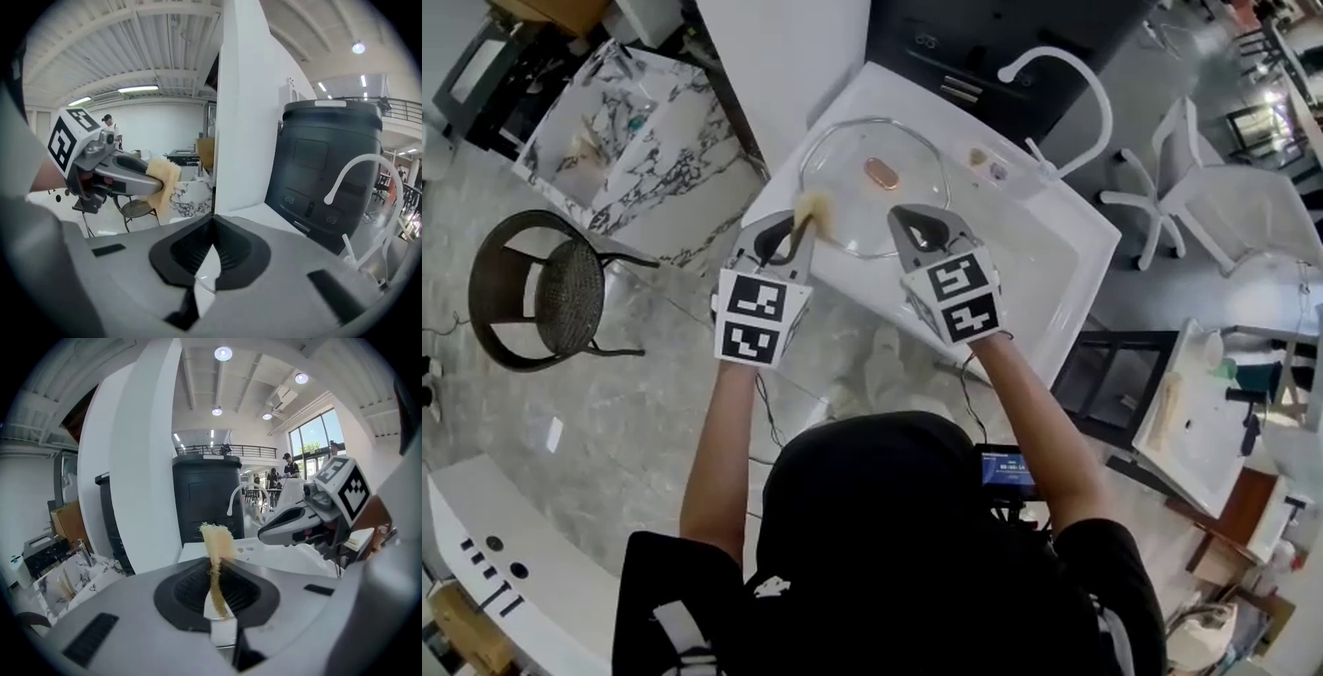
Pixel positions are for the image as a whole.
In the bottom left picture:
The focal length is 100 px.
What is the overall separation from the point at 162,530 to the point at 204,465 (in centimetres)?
46.3

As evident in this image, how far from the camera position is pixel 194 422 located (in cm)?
471.0

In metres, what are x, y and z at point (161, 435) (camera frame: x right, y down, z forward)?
(-0.234, -0.330, 0.367)

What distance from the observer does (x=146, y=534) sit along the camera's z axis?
0.353 m

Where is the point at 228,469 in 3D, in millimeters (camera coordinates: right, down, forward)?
(118, -268, 679)

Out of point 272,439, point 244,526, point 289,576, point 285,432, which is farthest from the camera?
point 272,439

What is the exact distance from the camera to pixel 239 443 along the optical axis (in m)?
5.365

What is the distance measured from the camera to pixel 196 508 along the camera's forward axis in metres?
0.658

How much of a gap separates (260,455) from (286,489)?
6.166 meters

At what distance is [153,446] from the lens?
30.8cm

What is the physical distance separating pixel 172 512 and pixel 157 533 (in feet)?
0.546

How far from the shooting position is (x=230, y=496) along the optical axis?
27.62 inches

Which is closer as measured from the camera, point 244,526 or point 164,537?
point 164,537

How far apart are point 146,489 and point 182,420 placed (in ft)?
22.292

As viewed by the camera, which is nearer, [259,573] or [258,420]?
[259,573]

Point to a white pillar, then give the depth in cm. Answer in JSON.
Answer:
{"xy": [148, 470], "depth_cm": 30.7}

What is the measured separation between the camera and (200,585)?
3.20 inches

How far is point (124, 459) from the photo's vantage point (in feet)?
0.946

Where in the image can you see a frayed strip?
[215,543]
